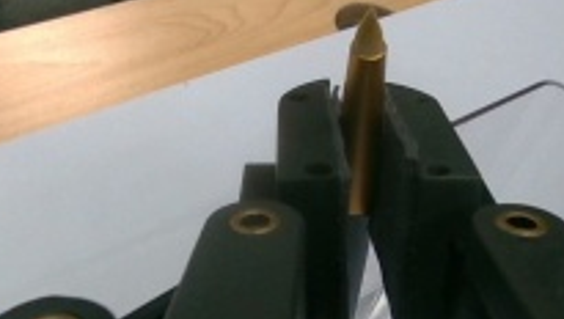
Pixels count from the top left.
(1) Point <469, 94>: less than 80cm from camera?
Solution: yes
(2) Point <499, 64>: less than 50cm from camera?
Solution: yes
(3) Point <485, 17>: less than 79cm from camera?
Solution: yes
(4) Point <259, 75>: less than 20cm from camera?
Solution: no
(5) Point <174, 26>: less than 30cm from camera?
Solution: no
